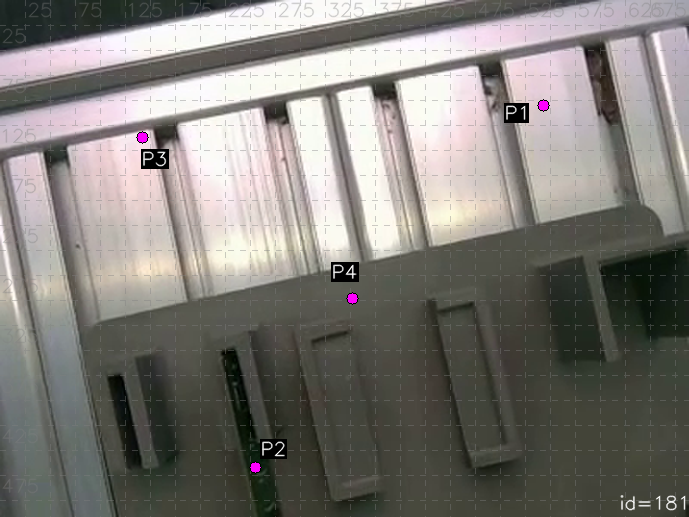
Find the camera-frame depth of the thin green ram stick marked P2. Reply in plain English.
I'd say 21.2 cm.
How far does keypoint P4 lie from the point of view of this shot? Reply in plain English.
23.4 cm.
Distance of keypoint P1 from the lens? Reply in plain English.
Keypoint P1 sits about 25.2 cm away.
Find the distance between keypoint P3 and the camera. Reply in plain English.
It's 24.7 cm away.
